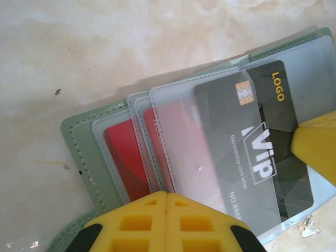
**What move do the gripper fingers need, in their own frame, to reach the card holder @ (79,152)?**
Left by 3.5 cm, then up by 2.6 cm, then forward by 0.1 cm

